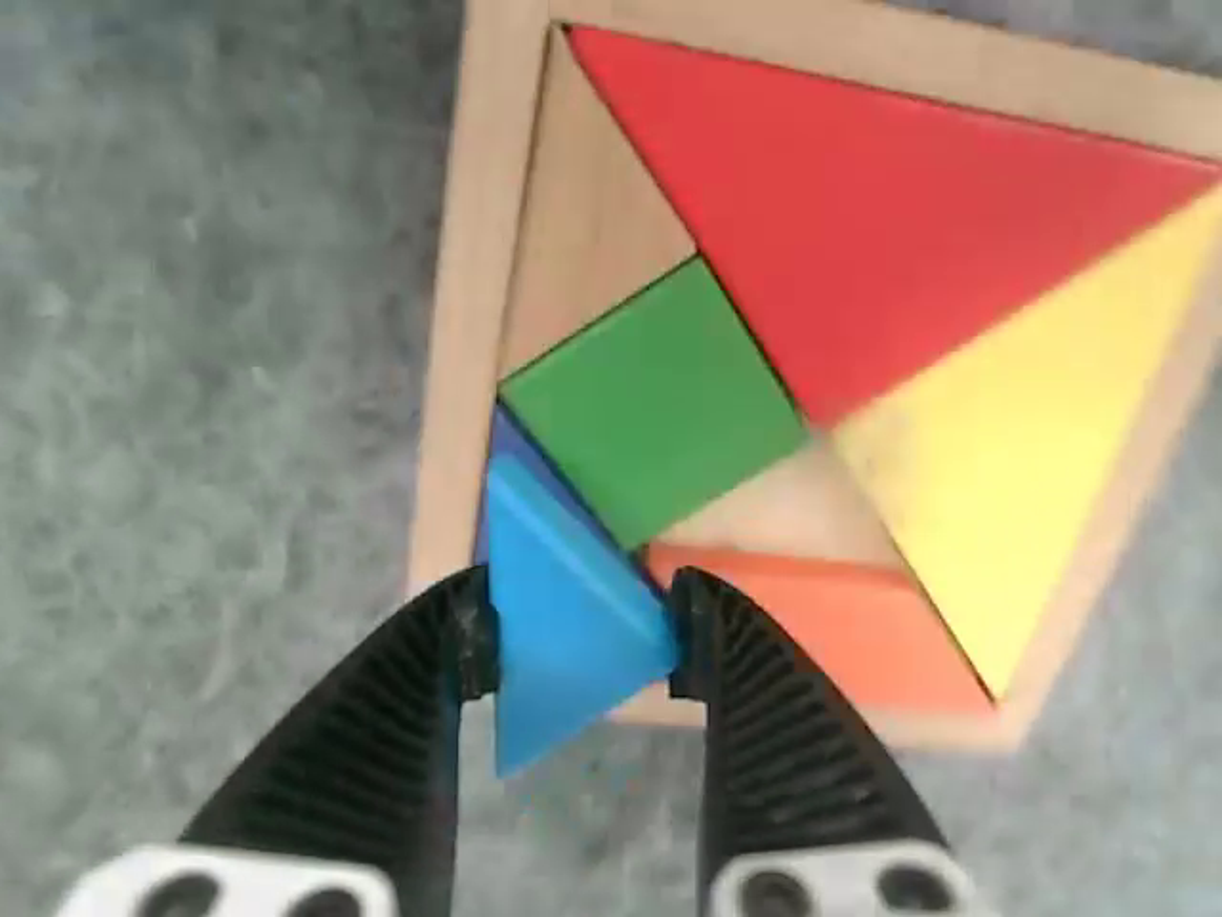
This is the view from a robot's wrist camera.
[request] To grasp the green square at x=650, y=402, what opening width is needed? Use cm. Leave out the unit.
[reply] 3.6
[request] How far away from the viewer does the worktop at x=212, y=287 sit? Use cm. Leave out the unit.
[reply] 12.6
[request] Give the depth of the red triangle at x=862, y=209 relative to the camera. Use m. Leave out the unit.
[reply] 0.123
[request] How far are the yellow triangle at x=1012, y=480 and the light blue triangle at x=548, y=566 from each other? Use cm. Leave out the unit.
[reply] 8.2
